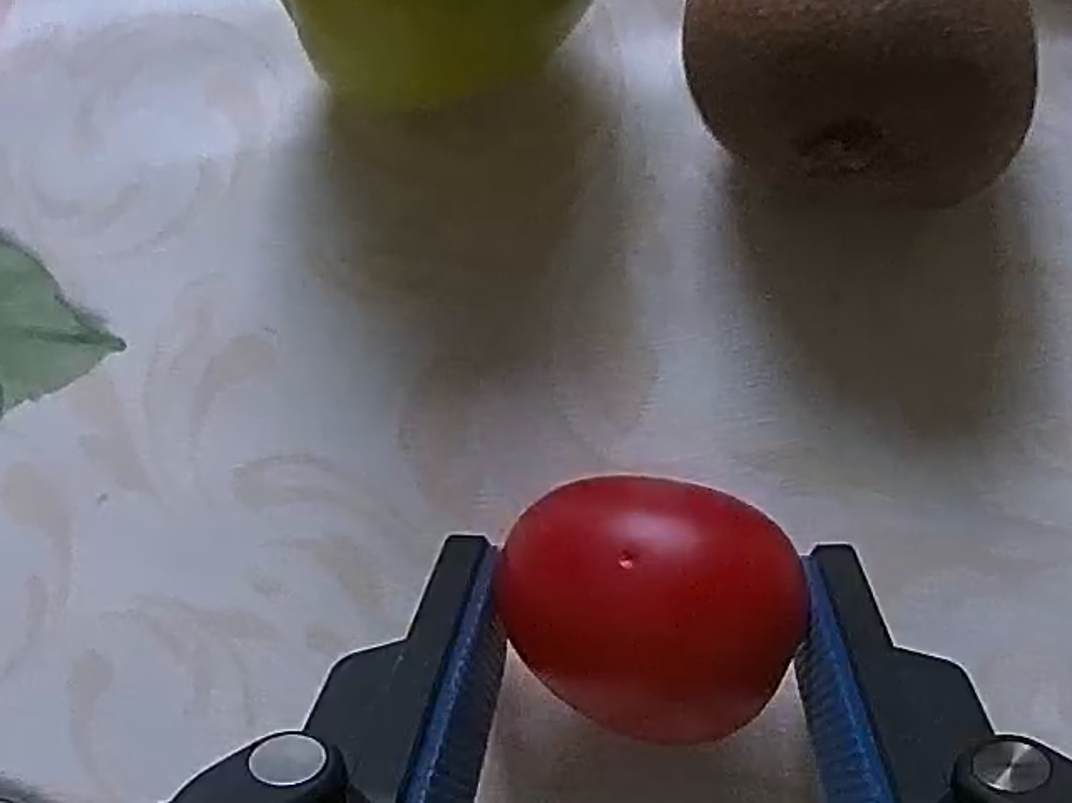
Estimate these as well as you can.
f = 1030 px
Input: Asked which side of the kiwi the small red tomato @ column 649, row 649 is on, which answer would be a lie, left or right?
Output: right
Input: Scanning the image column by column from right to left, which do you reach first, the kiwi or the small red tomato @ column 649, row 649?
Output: the kiwi
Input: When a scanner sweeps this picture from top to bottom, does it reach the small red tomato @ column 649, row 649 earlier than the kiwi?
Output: no
